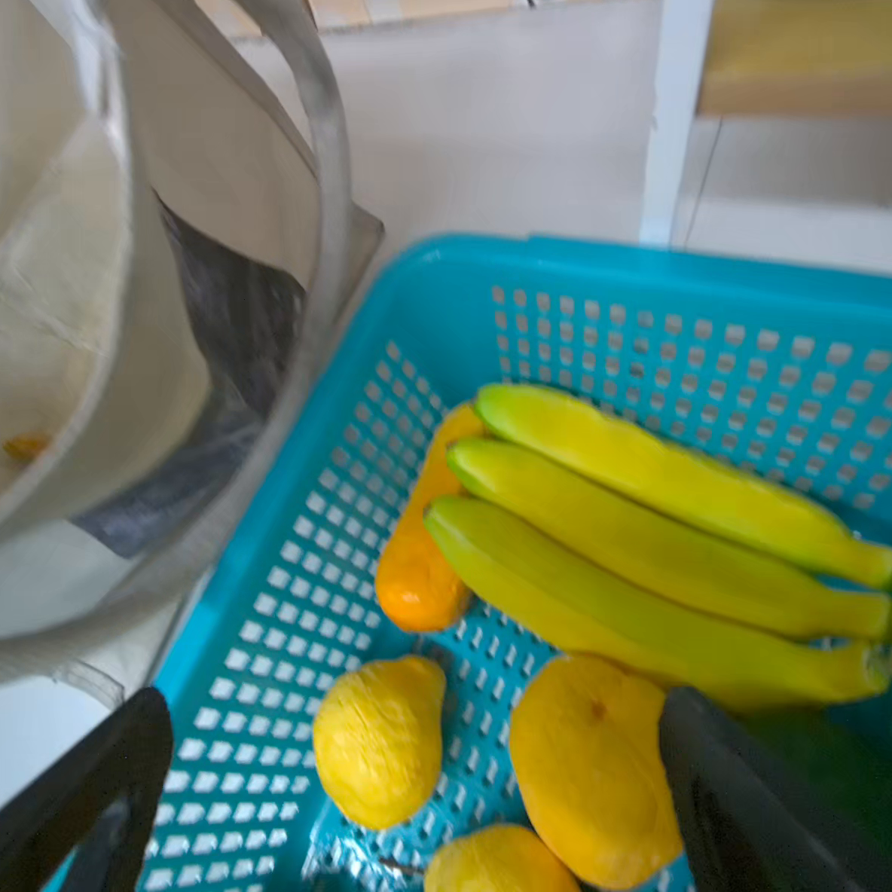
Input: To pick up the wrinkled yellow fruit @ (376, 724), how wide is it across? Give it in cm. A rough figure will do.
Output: Maybe 5 cm.
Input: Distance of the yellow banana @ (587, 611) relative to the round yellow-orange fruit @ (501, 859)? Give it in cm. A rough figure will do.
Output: Looks like 9 cm.
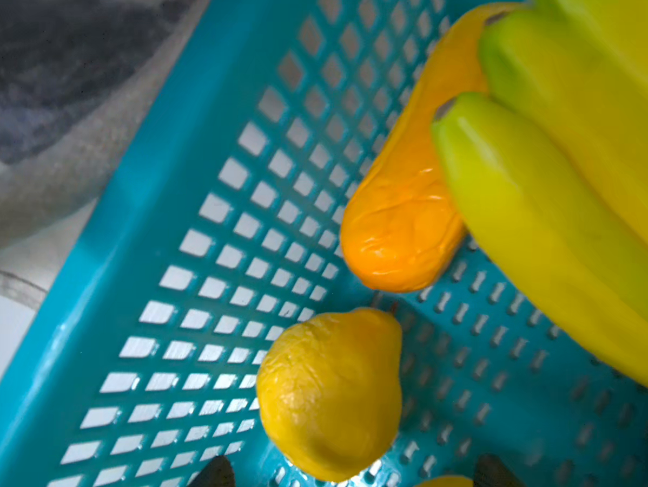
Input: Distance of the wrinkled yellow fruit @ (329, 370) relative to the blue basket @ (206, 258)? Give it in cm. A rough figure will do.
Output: Looks like 5 cm.
